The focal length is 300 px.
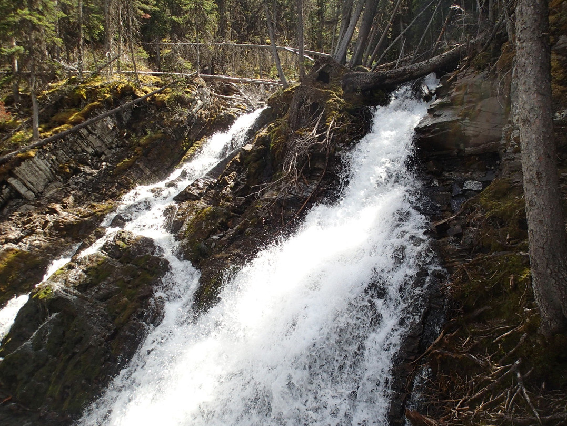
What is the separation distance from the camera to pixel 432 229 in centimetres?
658

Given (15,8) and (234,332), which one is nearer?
(234,332)

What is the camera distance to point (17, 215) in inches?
431

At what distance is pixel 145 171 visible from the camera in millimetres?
13939

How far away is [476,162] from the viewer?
24.9ft

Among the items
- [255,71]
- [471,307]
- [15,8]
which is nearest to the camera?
[471,307]

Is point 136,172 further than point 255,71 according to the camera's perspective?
No

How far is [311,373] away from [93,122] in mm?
13772

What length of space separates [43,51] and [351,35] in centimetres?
1323

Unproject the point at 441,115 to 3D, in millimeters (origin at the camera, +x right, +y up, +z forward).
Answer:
(4326, 2670, 8194)

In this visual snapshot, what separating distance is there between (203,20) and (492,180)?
1983 centimetres

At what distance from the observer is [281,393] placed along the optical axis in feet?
17.6

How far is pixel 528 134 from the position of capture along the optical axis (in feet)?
11.3

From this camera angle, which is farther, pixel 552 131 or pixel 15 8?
pixel 15 8

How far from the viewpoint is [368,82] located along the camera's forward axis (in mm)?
11256

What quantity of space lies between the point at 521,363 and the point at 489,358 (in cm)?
38

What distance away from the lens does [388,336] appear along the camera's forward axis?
5.32 m

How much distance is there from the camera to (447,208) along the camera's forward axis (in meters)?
7.04

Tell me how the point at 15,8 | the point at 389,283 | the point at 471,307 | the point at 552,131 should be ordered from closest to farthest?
the point at 552,131 → the point at 471,307 → the point at 389,283 → the point at 15,8

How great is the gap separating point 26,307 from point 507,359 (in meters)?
10.4

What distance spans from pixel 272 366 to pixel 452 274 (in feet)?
12.3

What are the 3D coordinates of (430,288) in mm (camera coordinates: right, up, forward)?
(2704, -1382, 5527)

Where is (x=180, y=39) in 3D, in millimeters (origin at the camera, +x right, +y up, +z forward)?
(-6928, 11654, 20203)
